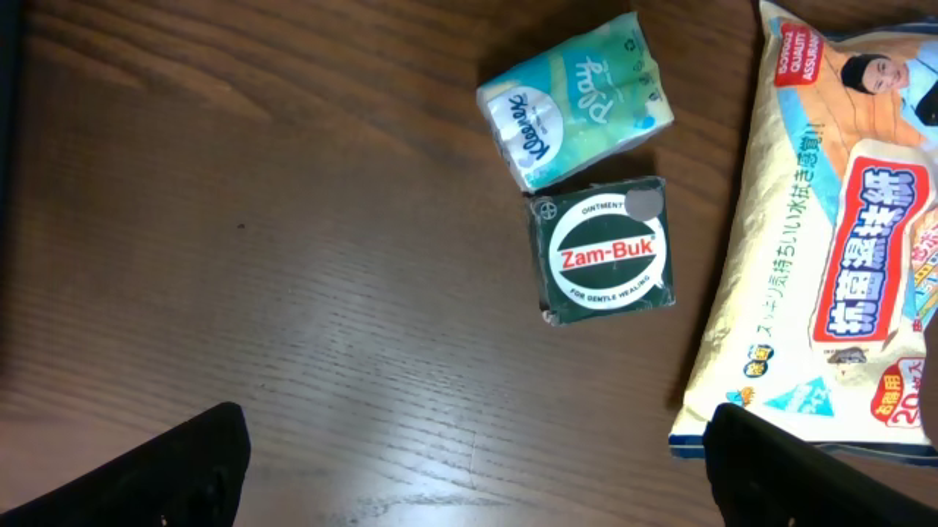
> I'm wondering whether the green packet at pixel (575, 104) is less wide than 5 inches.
yes
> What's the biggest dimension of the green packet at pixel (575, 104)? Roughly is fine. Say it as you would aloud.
three inches
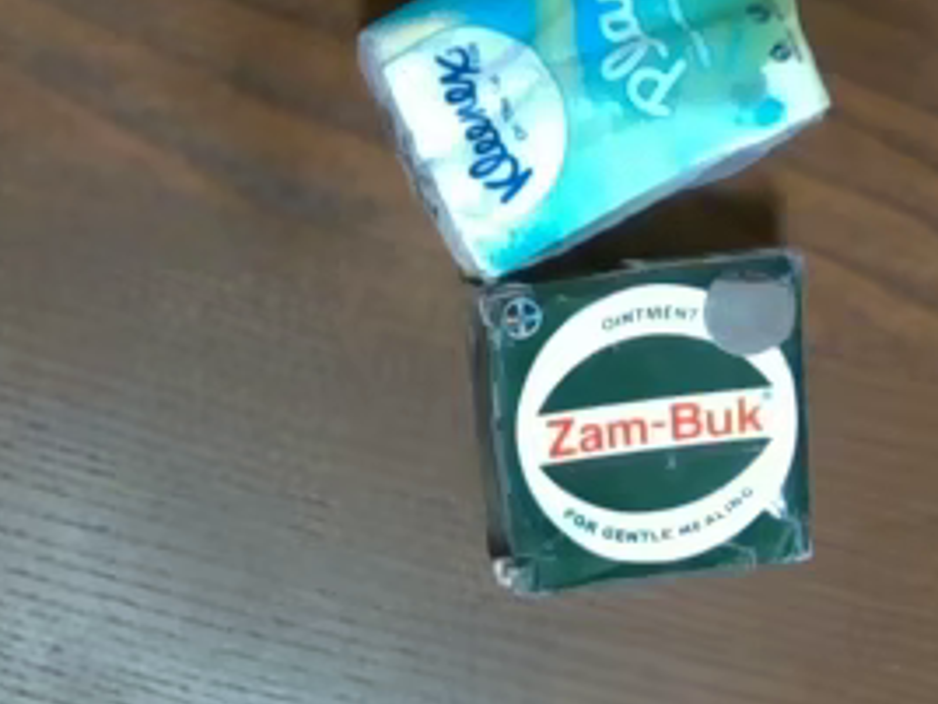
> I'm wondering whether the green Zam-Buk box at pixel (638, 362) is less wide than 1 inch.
no
